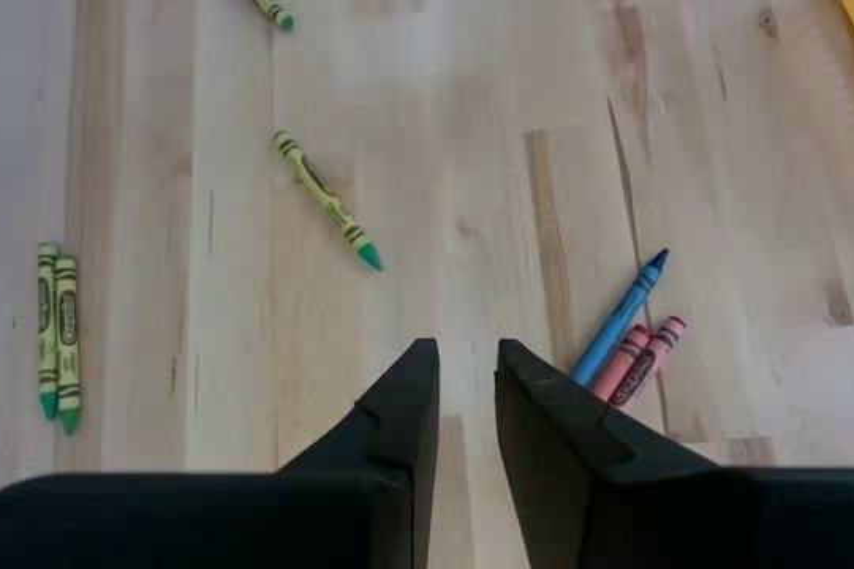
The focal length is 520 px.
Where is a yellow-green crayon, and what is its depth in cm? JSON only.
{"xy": [291, 150], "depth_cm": 26.6}
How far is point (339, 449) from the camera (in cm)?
6.2
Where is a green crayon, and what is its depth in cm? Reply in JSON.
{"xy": [48, 252], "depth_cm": 26.9}
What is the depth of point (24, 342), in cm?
26.6
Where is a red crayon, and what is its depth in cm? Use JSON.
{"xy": [653, 356], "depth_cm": 22.3}
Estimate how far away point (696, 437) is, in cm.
22.0
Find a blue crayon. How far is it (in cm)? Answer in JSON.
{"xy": [590, 364], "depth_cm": 22.6}
